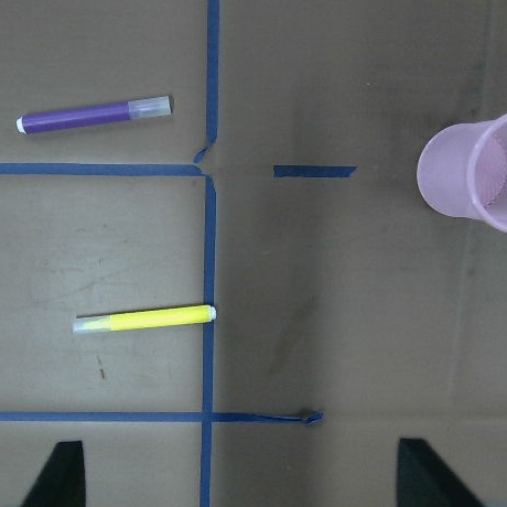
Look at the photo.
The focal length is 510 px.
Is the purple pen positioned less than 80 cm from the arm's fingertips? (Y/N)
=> Y.
